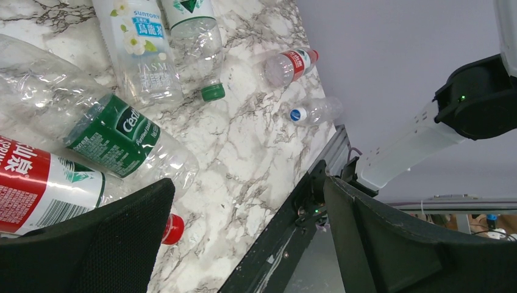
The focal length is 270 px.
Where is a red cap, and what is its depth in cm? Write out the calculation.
Position in the image: (175, 228)
Endpoints: (169, 244), (178, 216)
Size in the image = sqrt((178 - 169)^2 + (244 - 216)^2) = 29 px
Actual size ≈ 3.0 cm
Distance from the camera = focal length * actual size / size in the image = 270 * 3.0 / 29 = 27.9 cm
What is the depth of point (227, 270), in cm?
39.0
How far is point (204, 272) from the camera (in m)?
0.36
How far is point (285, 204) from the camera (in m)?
0.54
